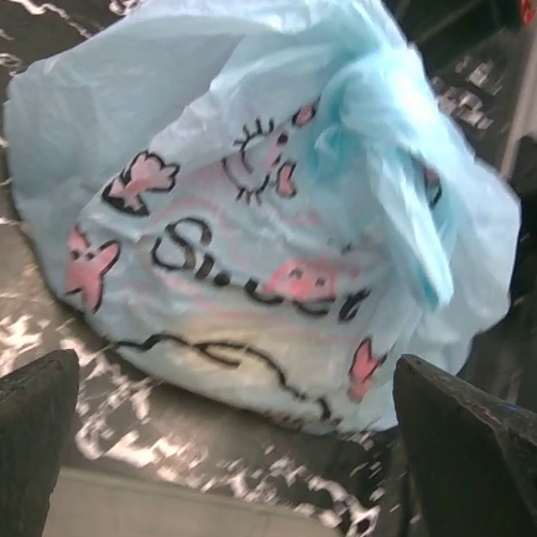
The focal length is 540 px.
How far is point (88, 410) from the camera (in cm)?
32.6
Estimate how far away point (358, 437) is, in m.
0.39
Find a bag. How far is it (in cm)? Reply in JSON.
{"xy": [271, 217], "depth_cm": 26.9}
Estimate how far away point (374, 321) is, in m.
0.25
